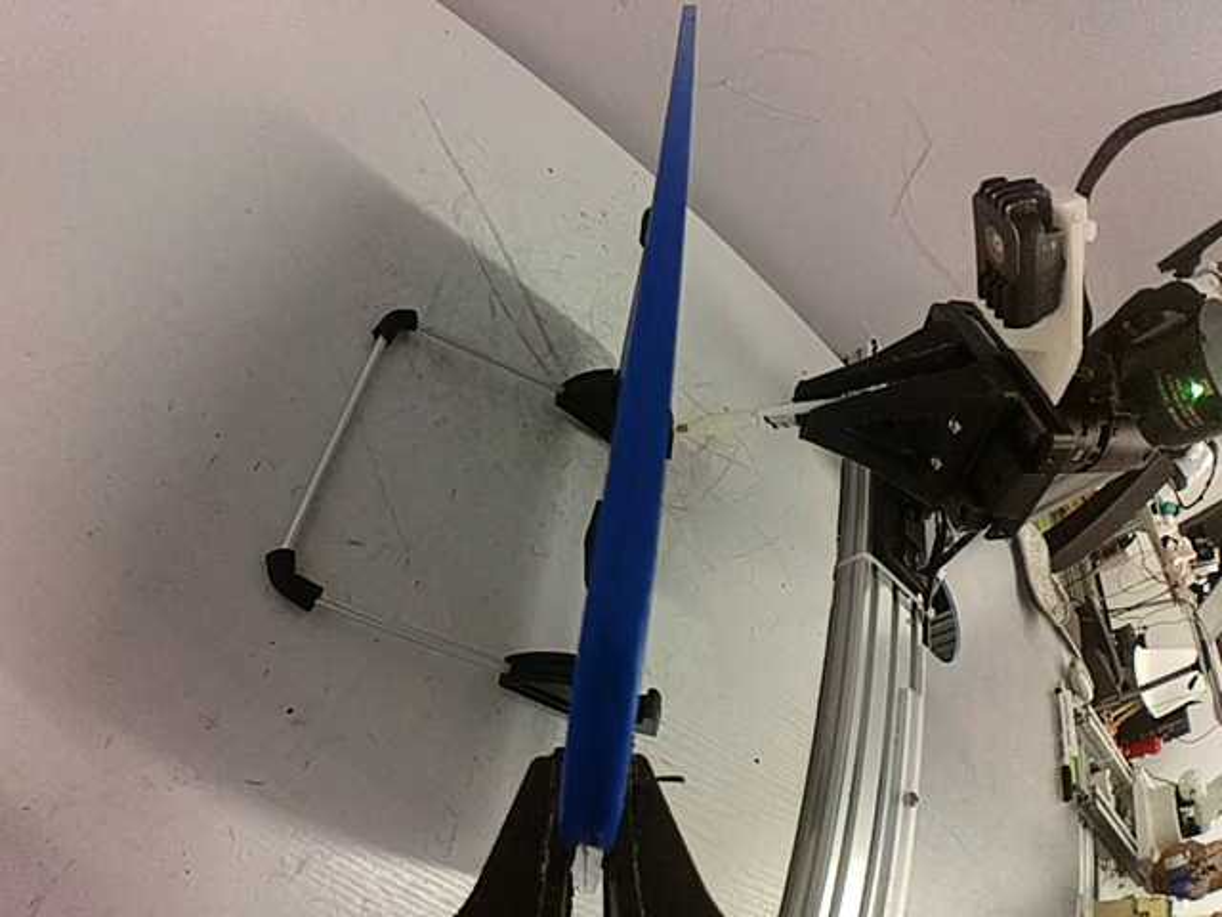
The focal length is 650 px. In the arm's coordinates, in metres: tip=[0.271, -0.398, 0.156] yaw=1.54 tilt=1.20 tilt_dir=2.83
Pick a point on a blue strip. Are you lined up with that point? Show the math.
Blue strip: pixel (617, 602)
Spot straight below the gripper: (343, 814)
Offset right in the picture ≈ -0.027 m, after correcting for the viewing angle (in raw pixels, the point is right of the landing spot)
Offset up in the picture ≈ 0.008 m
Picture right, in the arm's axes = (cos(yaw), sin(yaw)) = (cos(1.54), sin(1.54)) = (0.031, 1.000)
Picture up, in the arm's axes = (-sin(yaw), cos(yaw)) = (-1.000, 0.031)
Move = offset right × picture right + offset up × picture up = -0.027 × (0.031, 1.000) + 0.008 × (-1.000, 0.031) = (-0.009, -0.027) m
New position = tip + move = (0.271, -0.398) + (-0.009, -0.027) = (0.262, -0.425) m
Length of the move = √((-0.009)² + (-0.027)²) = 0.028 m
Lined up (within 0.02 m)? 0.028 ≥ 0.02, so no
